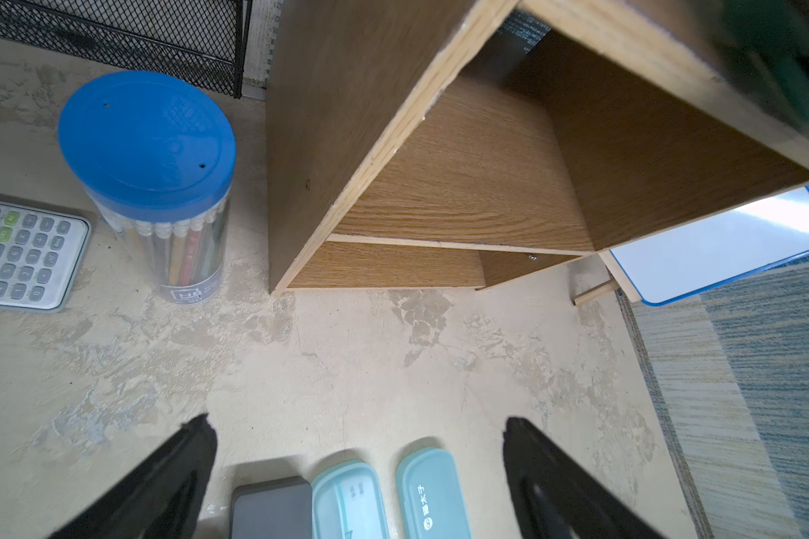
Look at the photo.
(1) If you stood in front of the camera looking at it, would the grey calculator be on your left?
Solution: no
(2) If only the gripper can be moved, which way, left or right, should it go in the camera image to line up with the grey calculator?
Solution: left
